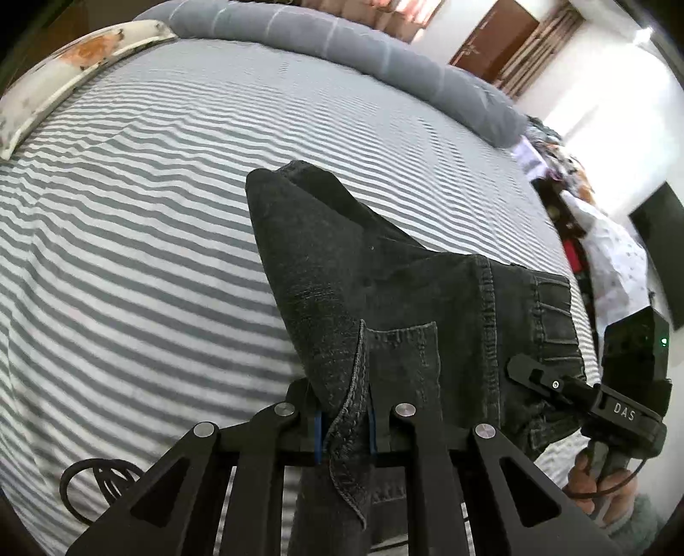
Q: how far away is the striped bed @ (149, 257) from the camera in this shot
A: About 0.176 meters
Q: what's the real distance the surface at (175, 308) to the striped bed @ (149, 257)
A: About 0.054 meters
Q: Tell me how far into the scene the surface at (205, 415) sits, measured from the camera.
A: About 0.150 meters
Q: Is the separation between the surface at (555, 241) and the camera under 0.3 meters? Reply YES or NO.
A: NO
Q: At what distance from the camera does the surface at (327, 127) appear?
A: About 0.359 meters
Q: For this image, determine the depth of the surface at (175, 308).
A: About 0.171 meters
